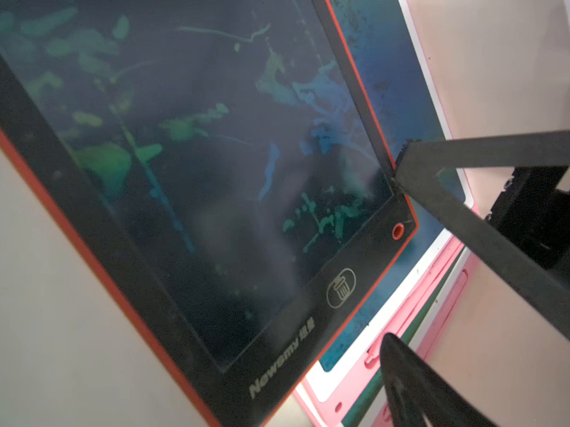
The distance from the camera to point (364, 30) is 14.4 centimetres.
Between point (270, 18) and point (364, 30), the distance is 7.5 centimetres.
Looking at point (170, 107) and point (270, 18), the camera sits closer to point (170, 107).
The distance between the lens and point (130, 50) is 6.8 centimetres.
Point (467, 219) has a depth from the camera of 9.1 centimetres.
The straight-line distance between point (533, 141) and point (110, 89) is 13.7 centimetres.
The depth of point (110, 89) is 6.6 centimetres.
From the viewpoint of this photo, point (533, 141) is 8.5 centimetres away.
